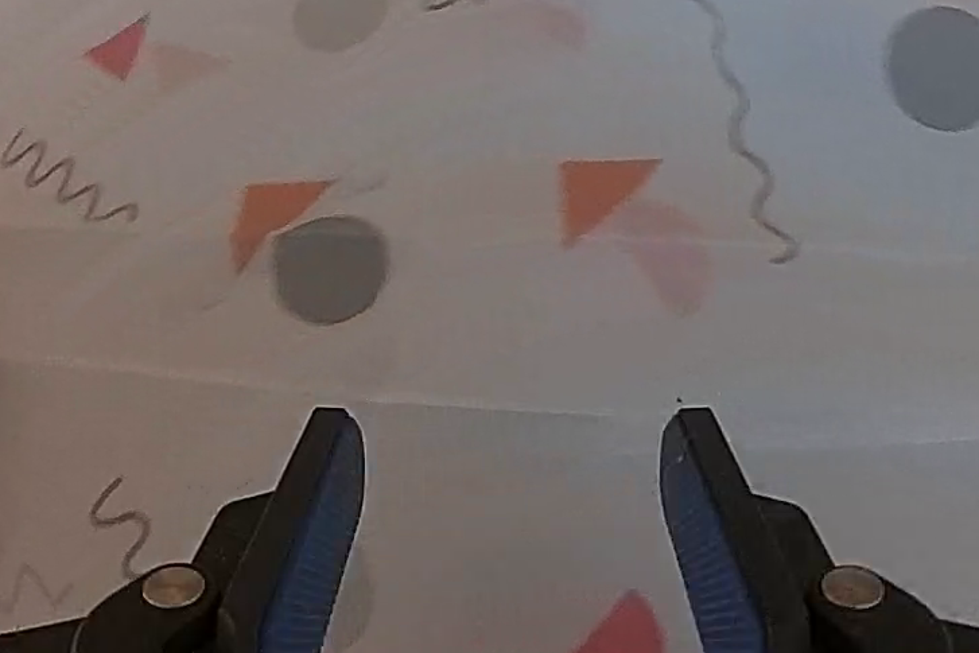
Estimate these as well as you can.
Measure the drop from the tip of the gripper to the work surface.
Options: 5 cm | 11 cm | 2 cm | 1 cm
5 cm
